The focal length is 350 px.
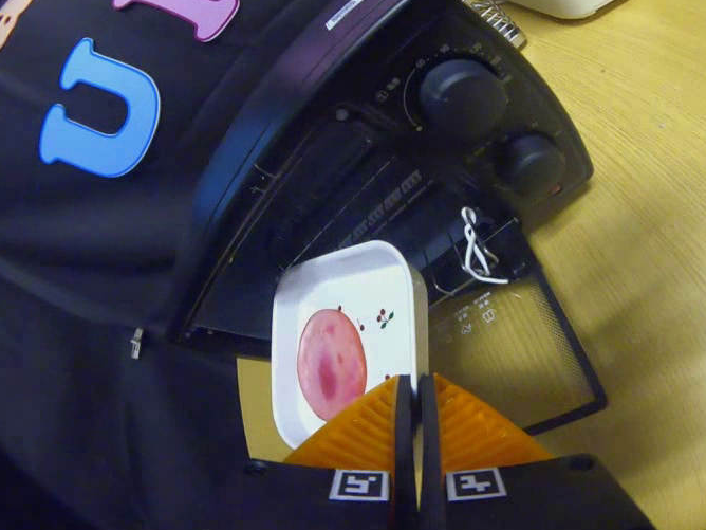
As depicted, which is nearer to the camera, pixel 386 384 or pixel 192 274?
pixel 386 384

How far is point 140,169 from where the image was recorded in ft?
2.337

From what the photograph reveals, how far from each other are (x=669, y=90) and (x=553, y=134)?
0.162m

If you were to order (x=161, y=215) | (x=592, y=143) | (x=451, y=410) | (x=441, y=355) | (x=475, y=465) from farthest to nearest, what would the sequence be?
(x=161, y=215)
(x=441, y=355)
(x=592, y=143)
(x=451, y=410)
(x=475, y=465)

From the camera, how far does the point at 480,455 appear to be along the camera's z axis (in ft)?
0.272

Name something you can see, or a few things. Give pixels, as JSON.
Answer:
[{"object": "tray", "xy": [382, 281]}]

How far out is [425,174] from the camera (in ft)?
0.574

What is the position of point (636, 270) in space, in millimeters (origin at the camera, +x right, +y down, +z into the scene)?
(181, 8, 170)

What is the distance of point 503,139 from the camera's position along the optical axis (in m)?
0.152

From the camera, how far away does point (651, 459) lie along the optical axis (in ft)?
0.390

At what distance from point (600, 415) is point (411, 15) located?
27.2 centimetres

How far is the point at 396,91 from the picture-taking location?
0.127m

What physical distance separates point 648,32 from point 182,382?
1.186 m

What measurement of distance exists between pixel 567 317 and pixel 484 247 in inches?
3.30

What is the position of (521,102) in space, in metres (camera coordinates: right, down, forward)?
(0.077, -0.089, 0.132)

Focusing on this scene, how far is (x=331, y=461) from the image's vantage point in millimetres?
87

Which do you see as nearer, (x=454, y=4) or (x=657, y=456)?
(x=454, y=4)

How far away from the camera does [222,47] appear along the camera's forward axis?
52.9 cm
